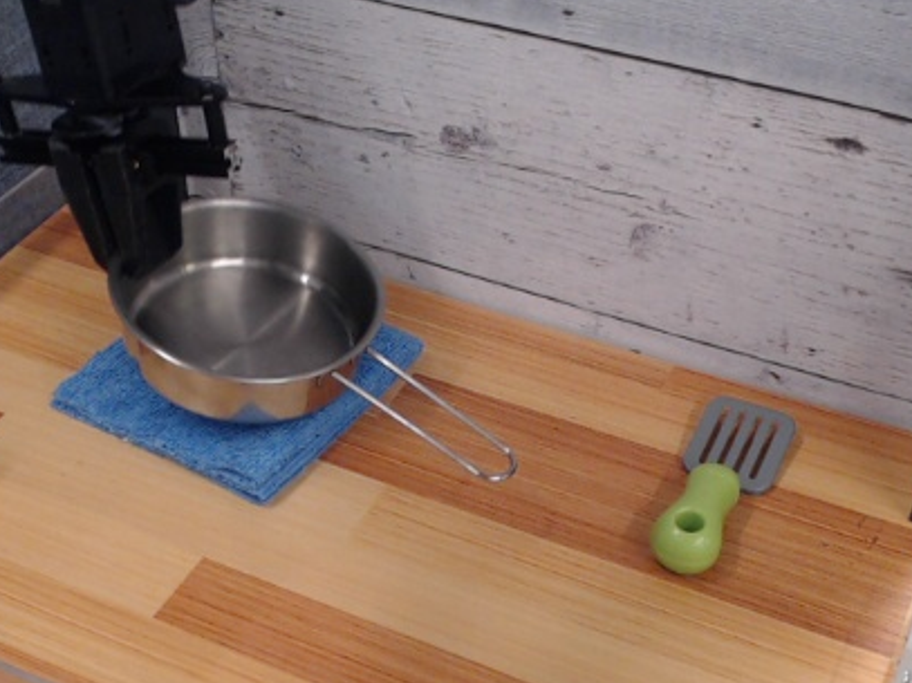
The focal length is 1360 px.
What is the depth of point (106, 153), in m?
0.465
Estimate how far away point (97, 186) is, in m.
0.485
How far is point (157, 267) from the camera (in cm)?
49.0
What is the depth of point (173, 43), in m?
0.479
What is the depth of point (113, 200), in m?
0.493
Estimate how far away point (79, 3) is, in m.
0.437
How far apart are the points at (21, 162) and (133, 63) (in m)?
0.065
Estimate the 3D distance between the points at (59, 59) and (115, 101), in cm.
2.3
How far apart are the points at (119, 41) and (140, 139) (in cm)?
3.2
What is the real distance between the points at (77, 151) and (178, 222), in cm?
4.4
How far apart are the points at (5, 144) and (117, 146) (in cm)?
6.0
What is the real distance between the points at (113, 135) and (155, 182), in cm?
2.6
